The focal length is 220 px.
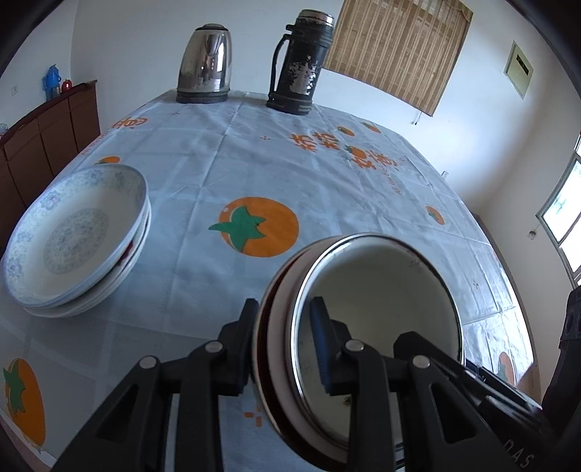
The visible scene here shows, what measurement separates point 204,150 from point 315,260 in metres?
0.31

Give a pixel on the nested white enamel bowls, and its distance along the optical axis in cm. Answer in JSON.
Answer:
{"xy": [378, 291], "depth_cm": 12.4}

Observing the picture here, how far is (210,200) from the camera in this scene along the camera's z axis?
0.25 metres

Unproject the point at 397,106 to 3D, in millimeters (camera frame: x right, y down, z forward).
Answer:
(1052, -1312, 1544)

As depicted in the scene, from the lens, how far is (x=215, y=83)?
0.47m

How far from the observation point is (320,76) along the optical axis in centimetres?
141.2

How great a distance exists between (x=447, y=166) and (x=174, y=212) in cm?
282.4

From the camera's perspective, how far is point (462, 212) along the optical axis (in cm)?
45.3

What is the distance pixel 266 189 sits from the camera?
28.2 centimetres

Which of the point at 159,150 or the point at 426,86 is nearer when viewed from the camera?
the point at 159,150

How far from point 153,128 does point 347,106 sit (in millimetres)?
1809

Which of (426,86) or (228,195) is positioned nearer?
(228,195)

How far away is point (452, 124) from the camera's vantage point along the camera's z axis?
155.7cm

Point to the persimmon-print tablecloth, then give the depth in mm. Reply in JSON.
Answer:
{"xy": [327, 203], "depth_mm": 294}

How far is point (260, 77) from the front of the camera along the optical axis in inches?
54.93

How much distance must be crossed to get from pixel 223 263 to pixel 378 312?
0.453ft

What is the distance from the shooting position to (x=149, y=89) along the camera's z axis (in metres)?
1.34

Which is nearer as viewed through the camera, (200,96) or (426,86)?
(200,96)

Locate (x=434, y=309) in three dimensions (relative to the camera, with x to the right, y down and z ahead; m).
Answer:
(0.092, 0.037, 0.109)
